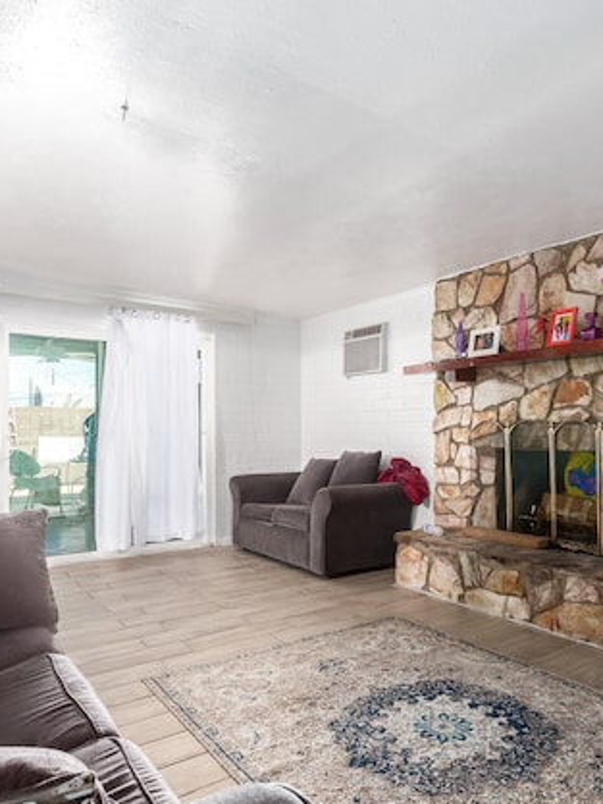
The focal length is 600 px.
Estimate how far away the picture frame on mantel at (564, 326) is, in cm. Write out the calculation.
Edge pixels: (561, 307), (561, 345)
Actual size ≈ 22.9 cm
Apparent size = 345 − 307 = 38 px
Depth = focal length × actual size / apparent size = 600 × 22.9 / 38 = 361.6 cm
